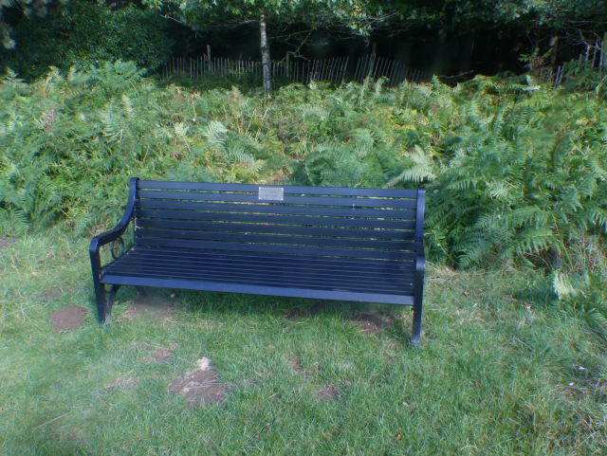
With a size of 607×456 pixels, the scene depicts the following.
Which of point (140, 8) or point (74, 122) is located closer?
point (74, 122)

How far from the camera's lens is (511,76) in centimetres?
841

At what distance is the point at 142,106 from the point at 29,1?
5758 millimetres

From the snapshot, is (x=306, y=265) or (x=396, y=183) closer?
(x=306, y=265)

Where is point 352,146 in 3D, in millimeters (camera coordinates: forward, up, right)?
(5570, 1039, 622)

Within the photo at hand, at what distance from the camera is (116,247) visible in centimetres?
461

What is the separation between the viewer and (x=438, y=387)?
268cm

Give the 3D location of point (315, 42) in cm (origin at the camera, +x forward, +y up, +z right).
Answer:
(1566, 666, 42)

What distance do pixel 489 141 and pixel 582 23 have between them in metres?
4.59

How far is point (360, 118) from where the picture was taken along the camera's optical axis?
6.40m

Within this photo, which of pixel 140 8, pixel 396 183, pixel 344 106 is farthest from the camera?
pixel 140 8

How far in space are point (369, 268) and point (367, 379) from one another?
834 mm

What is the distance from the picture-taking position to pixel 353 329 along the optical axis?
330 centimetres

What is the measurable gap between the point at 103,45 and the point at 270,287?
1586cm

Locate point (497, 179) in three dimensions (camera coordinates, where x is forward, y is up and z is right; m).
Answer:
(3.95, 0.44, 1.75)

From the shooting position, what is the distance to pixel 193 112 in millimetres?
6938

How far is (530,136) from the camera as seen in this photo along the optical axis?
4414mm

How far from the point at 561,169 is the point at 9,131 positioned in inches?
235

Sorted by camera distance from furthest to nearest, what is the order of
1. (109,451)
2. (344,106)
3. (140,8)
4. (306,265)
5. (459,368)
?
(140,8) → (344,106) → (306,265) → (459,368) → (109,451)

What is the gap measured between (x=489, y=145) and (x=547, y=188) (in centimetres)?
71

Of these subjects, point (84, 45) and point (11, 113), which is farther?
point (84, 45)

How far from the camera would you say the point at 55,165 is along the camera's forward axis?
16.6ft

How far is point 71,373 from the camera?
2.88 metres
